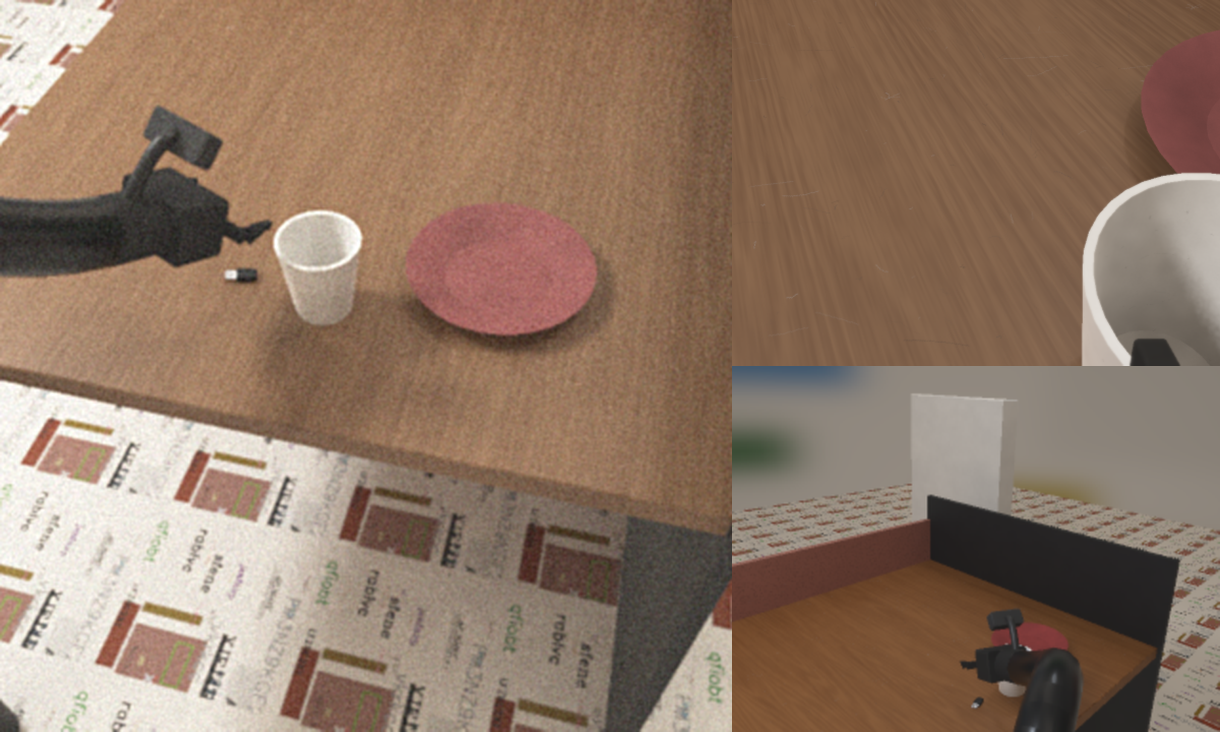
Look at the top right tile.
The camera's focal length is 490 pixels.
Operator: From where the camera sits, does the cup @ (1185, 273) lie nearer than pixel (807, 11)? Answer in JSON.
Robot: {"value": true}
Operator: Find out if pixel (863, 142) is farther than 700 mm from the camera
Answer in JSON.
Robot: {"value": false}
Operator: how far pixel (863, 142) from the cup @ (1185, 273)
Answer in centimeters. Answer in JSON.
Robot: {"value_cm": 20.2}
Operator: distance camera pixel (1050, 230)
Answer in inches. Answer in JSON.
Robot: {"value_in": 10.3}
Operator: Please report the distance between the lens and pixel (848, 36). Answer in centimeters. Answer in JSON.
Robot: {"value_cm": 39.3}
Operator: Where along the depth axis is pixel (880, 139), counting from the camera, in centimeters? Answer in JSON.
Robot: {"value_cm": 31.2}
